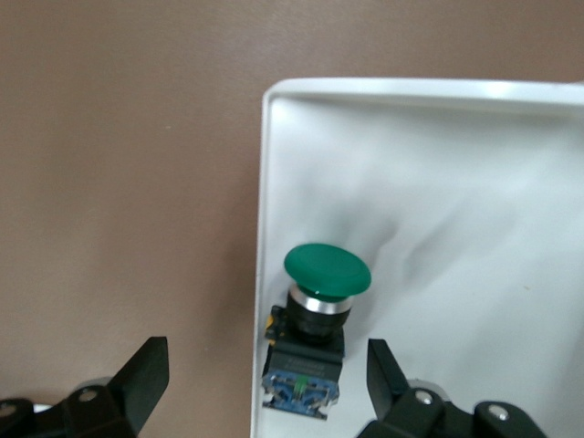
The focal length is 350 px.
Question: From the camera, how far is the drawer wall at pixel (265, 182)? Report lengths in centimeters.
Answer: 16.8 cm

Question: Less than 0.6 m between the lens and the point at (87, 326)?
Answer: Yes

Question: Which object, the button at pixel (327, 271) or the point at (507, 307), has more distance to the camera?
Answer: The point at (507, 307)

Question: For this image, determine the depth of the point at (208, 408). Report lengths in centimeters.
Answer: 31.2 cm

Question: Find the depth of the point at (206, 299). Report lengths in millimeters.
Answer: 278 mm

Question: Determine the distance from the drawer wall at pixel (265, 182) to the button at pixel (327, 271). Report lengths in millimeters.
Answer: 51 mm

